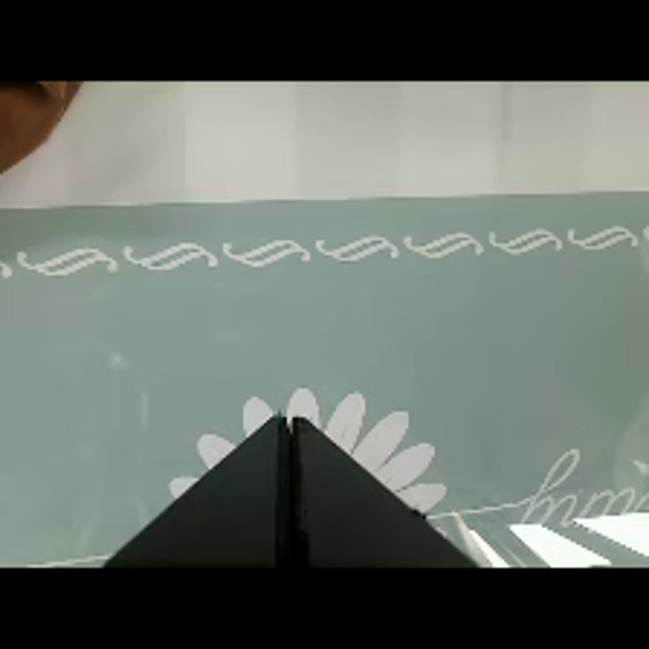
Camera distance of point (554, 546) in mm? Format: JSON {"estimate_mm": 307}
Camera distance of point (172, 123) in mm? Format: JSON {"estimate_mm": 234}
Camera distance of point (450, 186) in mm? Format: JSON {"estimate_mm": 261}
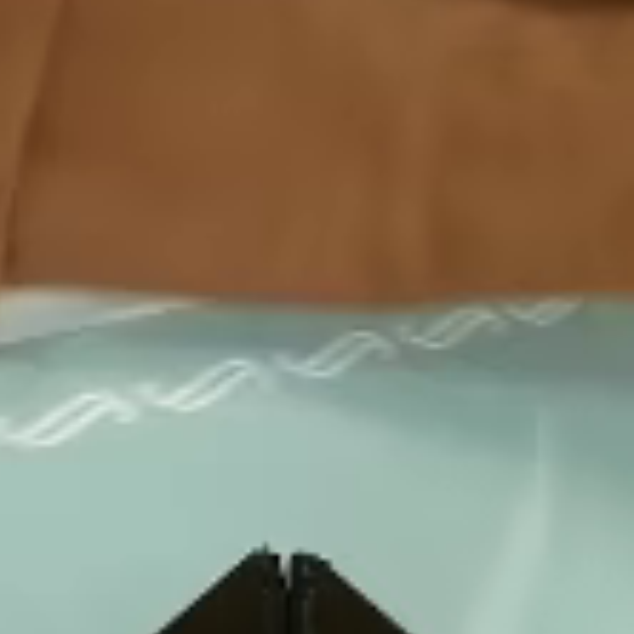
Camera distance of point (88, 294) in mm? Format: JSON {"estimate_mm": 290}
Camera distance of point (202, 539) in mm? Format: JSON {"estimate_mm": 306}
Camera distance of point (25, 391) in mm? Format: JSON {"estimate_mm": 283}
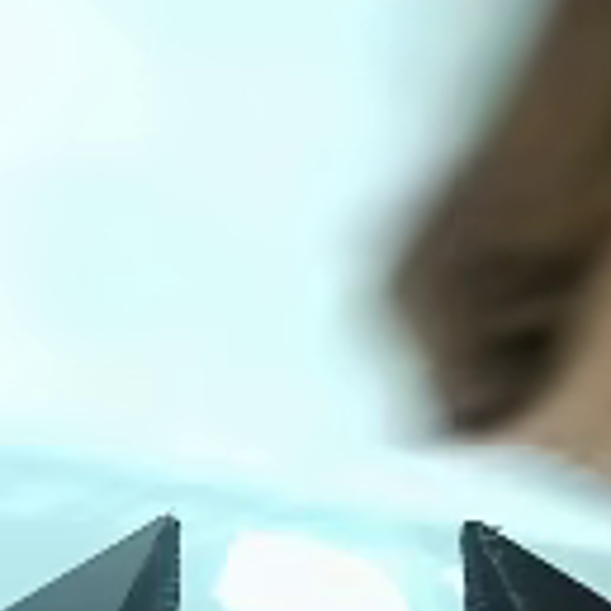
Camera distance of point (215, 258) in mm? Format: JSON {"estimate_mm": 291}
Camera distance of point (224, 296) in mm? Format: JSON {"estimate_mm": 297}
Camera distance of point (158, 461) in mm? Format: JSON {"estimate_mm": 316}
